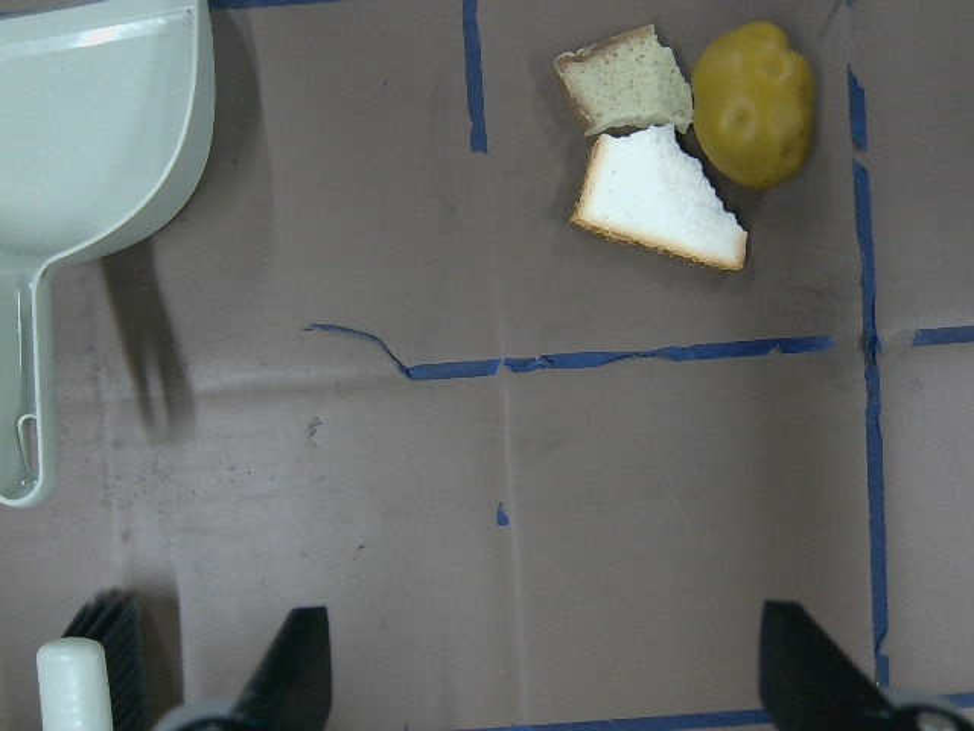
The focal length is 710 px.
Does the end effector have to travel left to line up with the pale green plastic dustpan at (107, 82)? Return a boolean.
True
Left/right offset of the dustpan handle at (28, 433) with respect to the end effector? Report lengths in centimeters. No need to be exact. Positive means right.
-26
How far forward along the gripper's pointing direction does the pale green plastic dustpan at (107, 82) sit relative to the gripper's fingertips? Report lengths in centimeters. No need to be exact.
30
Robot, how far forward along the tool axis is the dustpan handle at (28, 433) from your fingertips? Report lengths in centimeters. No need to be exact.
22
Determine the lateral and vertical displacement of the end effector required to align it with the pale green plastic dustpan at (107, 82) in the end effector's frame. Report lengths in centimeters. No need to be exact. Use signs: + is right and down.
(-25, -20)
